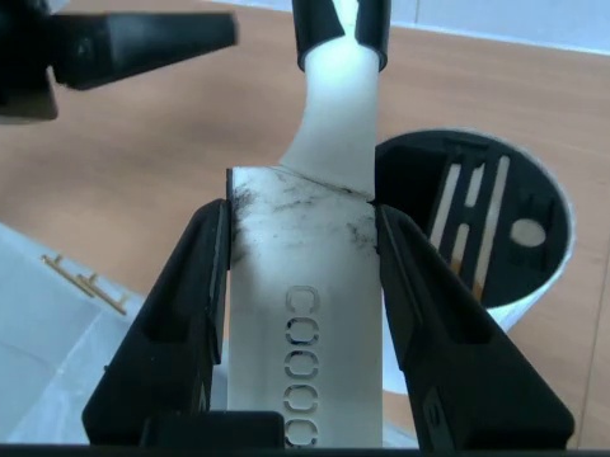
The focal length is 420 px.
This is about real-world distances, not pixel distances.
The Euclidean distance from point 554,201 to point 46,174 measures 0.694 m.
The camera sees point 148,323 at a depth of 0.083 m.
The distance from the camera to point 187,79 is 0.764 m.
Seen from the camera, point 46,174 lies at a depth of 0.645 m.
